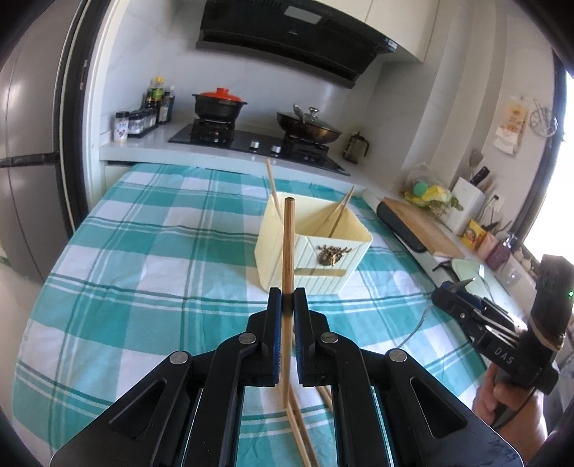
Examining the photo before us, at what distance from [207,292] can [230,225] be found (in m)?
0.191

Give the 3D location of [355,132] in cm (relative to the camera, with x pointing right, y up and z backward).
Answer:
(45.1, 68.1, -126.6)

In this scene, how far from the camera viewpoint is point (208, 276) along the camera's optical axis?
344 millimetres

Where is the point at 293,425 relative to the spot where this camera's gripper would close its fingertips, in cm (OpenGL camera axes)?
(1.0, -18.2, -5.7)

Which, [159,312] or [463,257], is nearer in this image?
[159,312]

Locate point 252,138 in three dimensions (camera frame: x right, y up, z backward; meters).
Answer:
(-0.158, 0.474, -0.978)

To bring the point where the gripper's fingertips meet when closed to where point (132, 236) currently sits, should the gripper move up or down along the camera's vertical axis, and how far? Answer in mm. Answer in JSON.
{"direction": "up", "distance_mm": 36}

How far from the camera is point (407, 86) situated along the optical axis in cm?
84.0

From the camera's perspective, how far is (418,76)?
75.1 cm

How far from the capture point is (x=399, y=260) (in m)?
0.568

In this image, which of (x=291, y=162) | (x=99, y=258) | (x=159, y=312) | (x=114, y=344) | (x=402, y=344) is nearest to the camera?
(x=114, y=344)

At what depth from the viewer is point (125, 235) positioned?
1.136 feet

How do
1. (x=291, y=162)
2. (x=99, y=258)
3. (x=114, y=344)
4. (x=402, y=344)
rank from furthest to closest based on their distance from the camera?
1. (x=291, y=162)
2. (x=402, y=344)
3. (x=99, y=258)
4. (x=114, y=344)

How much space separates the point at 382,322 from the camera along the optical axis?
36.6 centimetres

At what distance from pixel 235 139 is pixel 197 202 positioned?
51.4 cm

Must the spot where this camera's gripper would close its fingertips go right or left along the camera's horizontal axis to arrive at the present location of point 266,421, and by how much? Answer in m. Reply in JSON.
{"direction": "left", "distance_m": 0.022}

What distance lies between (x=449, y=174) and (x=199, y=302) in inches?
44.76

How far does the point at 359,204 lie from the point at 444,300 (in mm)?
710

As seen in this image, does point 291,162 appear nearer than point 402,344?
No

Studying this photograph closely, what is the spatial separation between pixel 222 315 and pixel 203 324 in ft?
0.106

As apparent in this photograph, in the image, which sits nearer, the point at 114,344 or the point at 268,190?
the point at 114,344

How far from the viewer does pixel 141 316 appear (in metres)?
0.244

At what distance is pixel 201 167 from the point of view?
2.190 feet

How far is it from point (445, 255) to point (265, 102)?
113.7cm

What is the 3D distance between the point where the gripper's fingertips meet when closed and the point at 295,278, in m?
0.212

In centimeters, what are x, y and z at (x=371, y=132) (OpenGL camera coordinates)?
(51.1, 62.3, -114.2)

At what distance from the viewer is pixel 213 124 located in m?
0.832
